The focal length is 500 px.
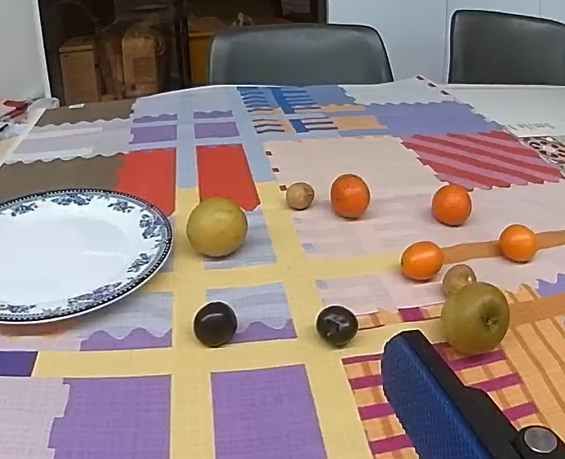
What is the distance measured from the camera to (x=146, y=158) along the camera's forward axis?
0.60 m

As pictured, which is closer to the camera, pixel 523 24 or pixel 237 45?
pixel 237 45

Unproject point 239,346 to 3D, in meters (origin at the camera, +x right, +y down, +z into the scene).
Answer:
(-0.027, 0.078, 0.329)

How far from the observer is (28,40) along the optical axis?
1517mm

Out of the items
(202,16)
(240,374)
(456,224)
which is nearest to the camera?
(240,374)

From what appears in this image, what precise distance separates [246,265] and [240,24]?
1216 mm

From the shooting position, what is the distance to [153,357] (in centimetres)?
31.5

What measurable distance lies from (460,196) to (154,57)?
1.25 m

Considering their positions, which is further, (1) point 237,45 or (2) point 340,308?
(1) point 237,45

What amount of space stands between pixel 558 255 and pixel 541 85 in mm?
728

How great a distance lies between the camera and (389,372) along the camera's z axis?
0.376ft

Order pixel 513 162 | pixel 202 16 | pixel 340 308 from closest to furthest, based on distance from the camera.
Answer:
1. pixel 340 308
2. pixel 513 162
3. pixel 202 16

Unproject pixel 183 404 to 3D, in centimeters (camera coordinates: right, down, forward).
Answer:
(-5.5, 10.5, 28.3)

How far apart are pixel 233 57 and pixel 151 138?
0.32 meters

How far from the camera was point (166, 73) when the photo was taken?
149.5 cm

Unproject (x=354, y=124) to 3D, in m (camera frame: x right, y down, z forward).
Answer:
(0.107, -0.148, 0.711)

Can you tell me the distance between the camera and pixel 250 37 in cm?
89.4

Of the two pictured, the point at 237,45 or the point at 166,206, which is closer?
the point at 166,206

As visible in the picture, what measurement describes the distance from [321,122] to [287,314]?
1.389 feet

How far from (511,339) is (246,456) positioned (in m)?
0.21

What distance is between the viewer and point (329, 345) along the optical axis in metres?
0.33

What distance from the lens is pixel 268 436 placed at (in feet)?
0.88

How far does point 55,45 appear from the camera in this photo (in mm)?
1322
